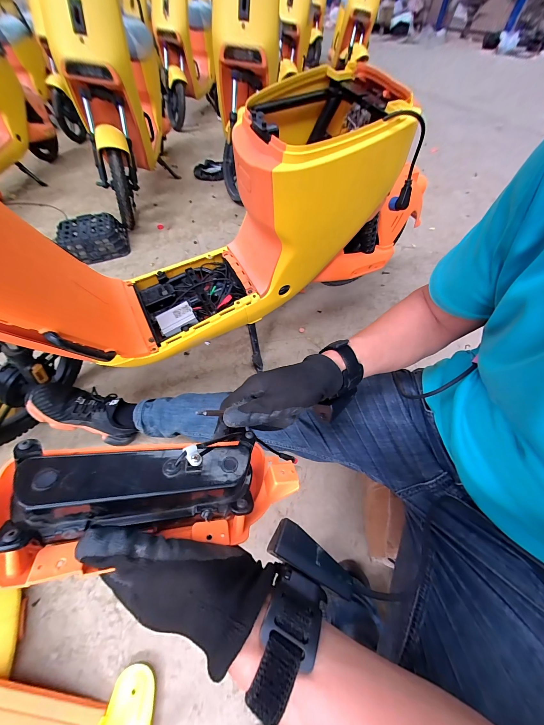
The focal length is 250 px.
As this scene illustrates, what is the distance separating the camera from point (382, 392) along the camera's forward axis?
0.42 metres

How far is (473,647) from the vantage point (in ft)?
0.70

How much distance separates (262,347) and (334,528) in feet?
1.93

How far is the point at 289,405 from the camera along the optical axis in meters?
0.26

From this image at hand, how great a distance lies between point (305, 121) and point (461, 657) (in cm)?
97.5

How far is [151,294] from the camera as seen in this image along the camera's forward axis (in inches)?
29.03

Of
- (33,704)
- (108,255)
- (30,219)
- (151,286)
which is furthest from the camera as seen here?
(30,219)

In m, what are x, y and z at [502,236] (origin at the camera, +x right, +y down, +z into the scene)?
(0.192, -0.105, 0.209)

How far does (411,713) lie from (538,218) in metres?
0.32

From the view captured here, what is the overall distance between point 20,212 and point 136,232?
3.065 feet

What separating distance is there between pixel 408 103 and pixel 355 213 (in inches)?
7.75

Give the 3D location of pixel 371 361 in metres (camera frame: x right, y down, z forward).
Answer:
(0.129, -0.001, 0.325)

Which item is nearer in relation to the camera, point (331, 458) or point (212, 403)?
point (331, 458)

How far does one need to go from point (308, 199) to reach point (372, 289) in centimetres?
64.5

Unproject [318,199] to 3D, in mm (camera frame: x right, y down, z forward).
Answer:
(99, -346, 533)

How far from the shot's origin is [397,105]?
0.49 metres

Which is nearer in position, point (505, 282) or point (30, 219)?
point (505, 282)

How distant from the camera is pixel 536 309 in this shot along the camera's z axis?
0.19m

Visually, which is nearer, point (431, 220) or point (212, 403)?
point (212, 403)

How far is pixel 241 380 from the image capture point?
84.6cm

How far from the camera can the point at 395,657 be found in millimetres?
224

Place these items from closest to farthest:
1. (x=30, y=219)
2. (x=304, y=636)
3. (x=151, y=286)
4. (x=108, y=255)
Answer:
(x=304, y=636) → (x=151, y=286) → (x=108, y=255) → (x=30, y=219)

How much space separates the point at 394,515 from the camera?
45.2 cm
